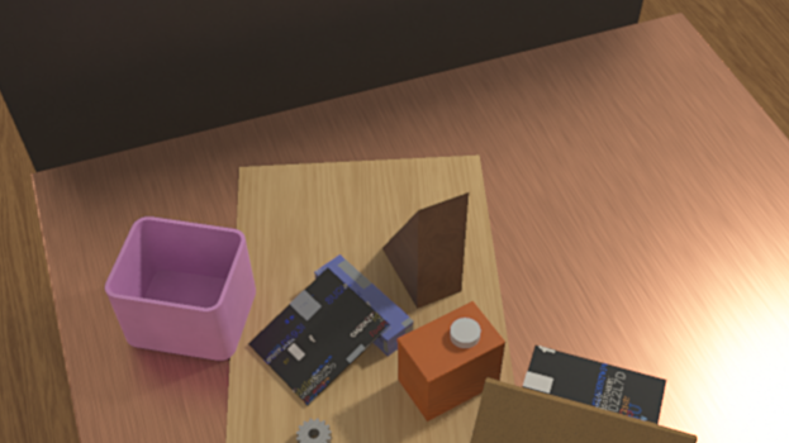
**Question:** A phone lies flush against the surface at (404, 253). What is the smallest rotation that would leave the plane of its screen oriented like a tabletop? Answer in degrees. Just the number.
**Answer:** 90

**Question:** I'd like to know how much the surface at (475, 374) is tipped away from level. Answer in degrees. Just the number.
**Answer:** 90

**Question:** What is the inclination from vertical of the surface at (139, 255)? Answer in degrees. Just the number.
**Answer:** 0

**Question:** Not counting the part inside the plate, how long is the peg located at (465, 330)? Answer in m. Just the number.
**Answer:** 0.009

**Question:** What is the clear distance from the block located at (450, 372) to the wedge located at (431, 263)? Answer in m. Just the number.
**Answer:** 0.058

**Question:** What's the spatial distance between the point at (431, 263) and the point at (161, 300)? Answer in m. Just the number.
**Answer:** 0.274

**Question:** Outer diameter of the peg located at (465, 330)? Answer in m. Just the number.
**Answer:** 0.026

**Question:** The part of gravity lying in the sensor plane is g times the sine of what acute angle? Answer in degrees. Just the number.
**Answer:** 41

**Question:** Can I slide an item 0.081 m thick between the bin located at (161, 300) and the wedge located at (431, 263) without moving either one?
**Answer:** yes

